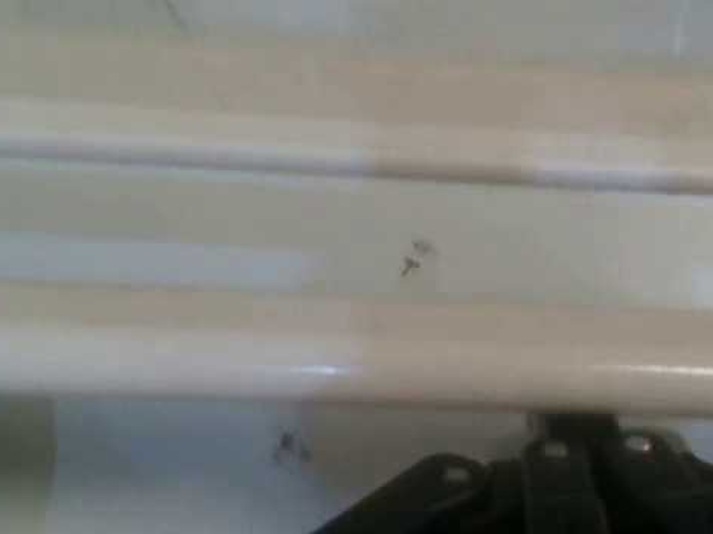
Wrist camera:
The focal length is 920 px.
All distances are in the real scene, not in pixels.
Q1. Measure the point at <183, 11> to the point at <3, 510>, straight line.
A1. 17.5cm

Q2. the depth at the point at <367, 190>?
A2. 31.0cm

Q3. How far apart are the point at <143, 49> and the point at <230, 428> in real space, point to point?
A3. 15.6cm

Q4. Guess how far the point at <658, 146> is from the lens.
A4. 14.0cm

